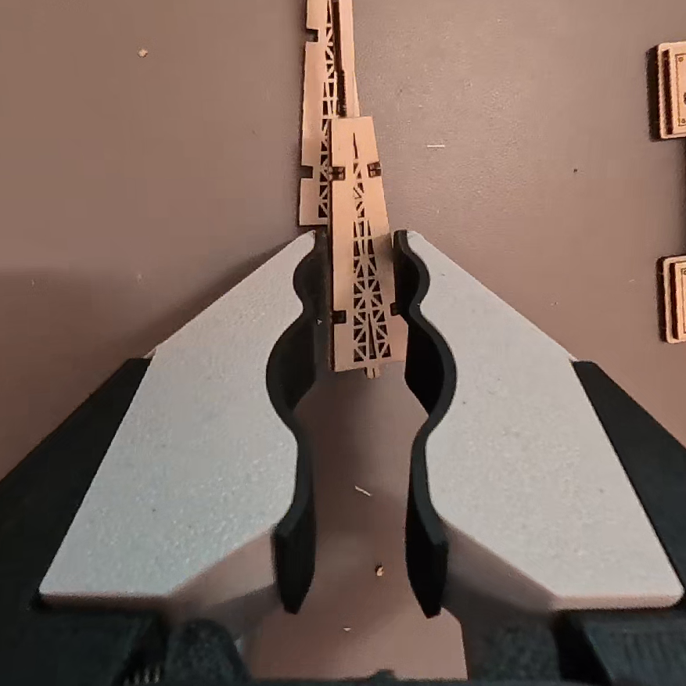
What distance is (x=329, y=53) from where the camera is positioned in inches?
6.08

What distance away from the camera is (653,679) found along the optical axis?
59 mm

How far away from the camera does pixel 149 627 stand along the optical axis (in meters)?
0.065

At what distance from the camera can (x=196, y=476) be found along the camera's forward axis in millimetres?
78

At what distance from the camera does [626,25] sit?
16.3 centimetres

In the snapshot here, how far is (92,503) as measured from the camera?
0.075 m

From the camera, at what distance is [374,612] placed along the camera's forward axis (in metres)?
0.193

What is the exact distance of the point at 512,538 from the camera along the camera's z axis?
0.231ft
